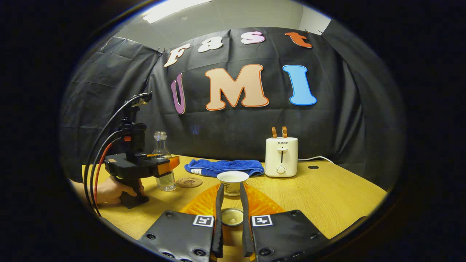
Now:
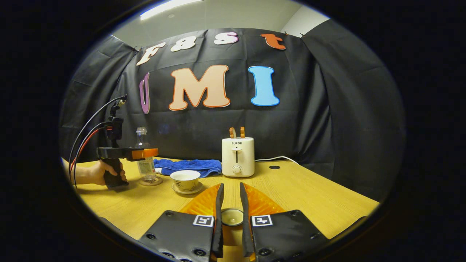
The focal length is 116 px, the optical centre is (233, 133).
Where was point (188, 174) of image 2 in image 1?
[236, 175]
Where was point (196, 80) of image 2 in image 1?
[232, 80]
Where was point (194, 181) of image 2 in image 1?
[242, 182]
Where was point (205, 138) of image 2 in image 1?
[245, 138]
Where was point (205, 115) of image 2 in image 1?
[244, 114]
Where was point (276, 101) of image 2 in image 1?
[314, 100]
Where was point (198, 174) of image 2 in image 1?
[246, 174]
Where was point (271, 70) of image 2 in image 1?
[305, 68]
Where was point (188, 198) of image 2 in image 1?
[234, 199]
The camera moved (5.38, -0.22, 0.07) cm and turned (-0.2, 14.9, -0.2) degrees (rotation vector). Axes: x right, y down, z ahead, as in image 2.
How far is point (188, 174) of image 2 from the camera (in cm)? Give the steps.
Same point in image 1: (236, 175)
Lens distortion: too large to triangulate
Depth by eye ~ 30.8 cm
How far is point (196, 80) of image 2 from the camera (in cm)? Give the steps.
Same point in image 1: (232, 80)
Lens distortion: too large to triangulate
Depth by eye ~ 60.1 cm
